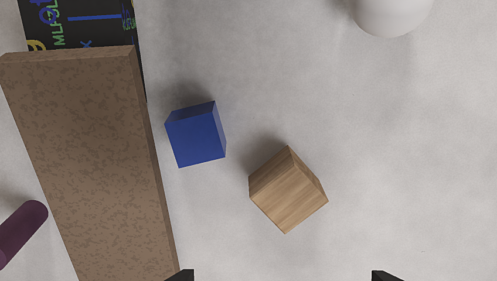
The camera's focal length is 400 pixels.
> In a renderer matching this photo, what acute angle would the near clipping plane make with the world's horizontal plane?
~19°.
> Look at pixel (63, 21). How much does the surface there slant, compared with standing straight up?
~90°.
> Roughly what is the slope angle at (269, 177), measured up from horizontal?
~90°.
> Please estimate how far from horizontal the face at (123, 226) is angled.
~12°.
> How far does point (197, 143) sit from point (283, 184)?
~50 mm.
